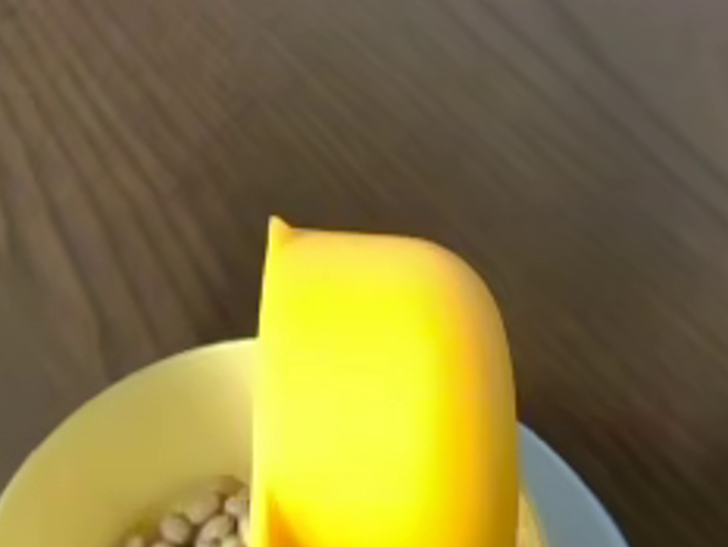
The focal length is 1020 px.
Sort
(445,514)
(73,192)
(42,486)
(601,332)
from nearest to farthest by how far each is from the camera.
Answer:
(445,514) → (42,486) → (601,332) → (73,192)

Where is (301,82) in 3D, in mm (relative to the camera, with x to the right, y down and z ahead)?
(-26, -75, 409)

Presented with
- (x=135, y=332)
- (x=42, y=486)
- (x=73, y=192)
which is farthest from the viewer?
(x=73, y=192)

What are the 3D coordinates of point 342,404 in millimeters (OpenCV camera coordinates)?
(-3, 15, 117)

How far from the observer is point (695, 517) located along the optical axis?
28.1cm

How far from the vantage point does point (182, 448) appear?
0.243 m

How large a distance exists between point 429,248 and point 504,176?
0.229m

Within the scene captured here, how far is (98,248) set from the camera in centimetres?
36.8

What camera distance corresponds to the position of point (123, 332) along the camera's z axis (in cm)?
34.2

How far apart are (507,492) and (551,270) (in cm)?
21.9

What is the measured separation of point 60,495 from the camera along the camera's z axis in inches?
8.78

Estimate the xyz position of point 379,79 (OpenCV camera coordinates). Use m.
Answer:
(0.004, -0.074, 0.404)

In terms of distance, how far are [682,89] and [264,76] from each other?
156 millimetres

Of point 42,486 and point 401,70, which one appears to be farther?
point 401,70

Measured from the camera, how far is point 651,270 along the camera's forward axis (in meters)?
0.333

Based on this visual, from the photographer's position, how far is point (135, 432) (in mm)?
233

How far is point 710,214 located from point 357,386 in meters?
0.252

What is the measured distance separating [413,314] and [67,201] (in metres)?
0.288

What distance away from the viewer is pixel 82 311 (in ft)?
1.150

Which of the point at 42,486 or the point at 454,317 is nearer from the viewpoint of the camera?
the point at 454,317

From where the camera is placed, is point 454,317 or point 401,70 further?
point 401,70

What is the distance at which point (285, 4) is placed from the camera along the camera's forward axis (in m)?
0.442

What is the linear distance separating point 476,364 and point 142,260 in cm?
25.4
